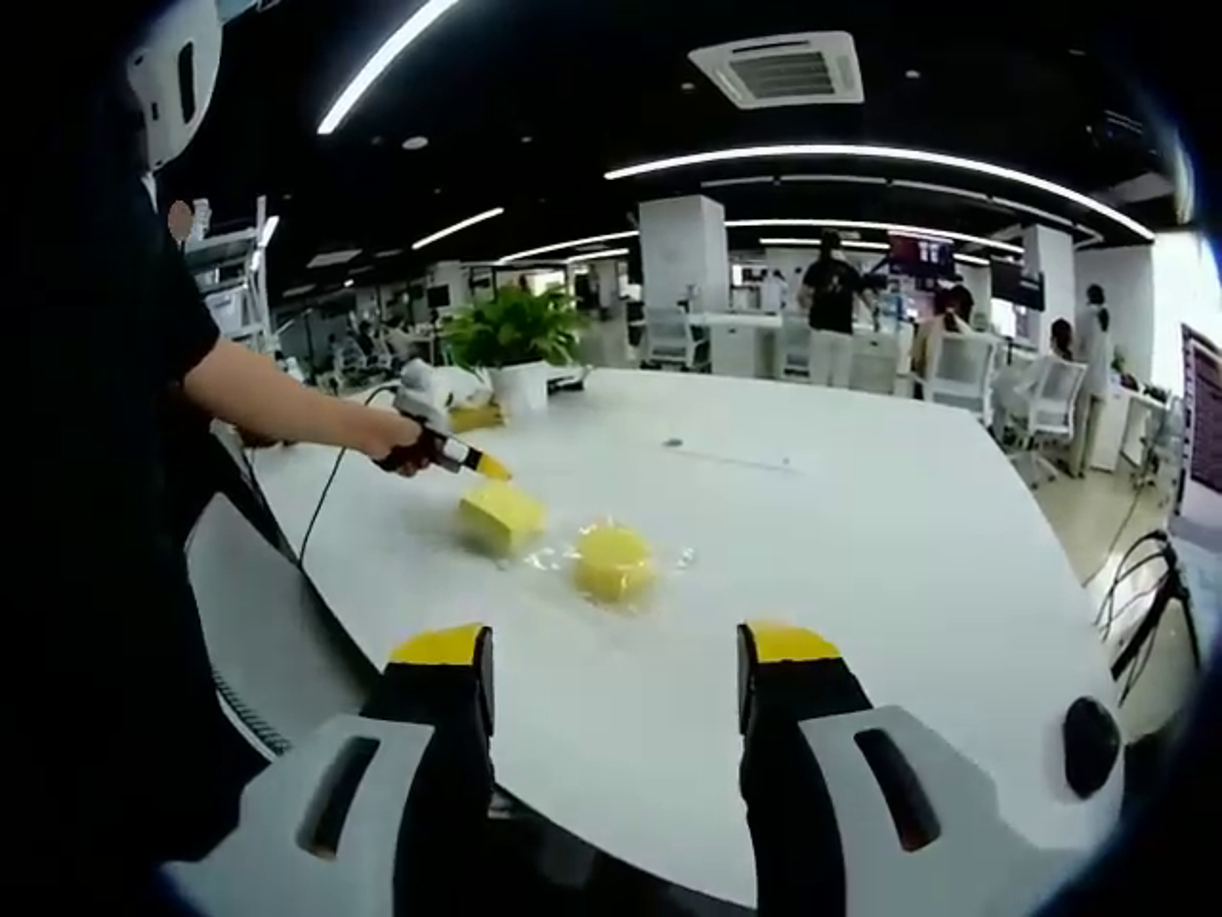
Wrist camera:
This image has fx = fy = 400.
Sliding a ruler held flat across the picture from its bottom edge upward, which of the potted plant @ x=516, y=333 or the square yellow silicone block @ x=503, y=516 does the ruler reach first?
A. the square yellow silicone block B. the potted plant
A. the square yellow silicone block
Which of the potted plant or the round yellow silicone block @ x=617, y=568 could a straight wire from the camera reach only using the longer length?
A. the round yellow silicone block B. the potted plant
B. the potted plant
Picture a shutter sliding up over the image from the bottom. Which gets covered first: the square yellow silicone block @ x=503, y=516 or the potted plant?
A. the potted plant B. the square yellow silicone block
B. the square yellow silicone block
If the round yellow silicone block @ x=617, y=568 and the potted plant were towed in a line straight toward the camera, would the potted plant be in front?
A. no B. yes
A. no
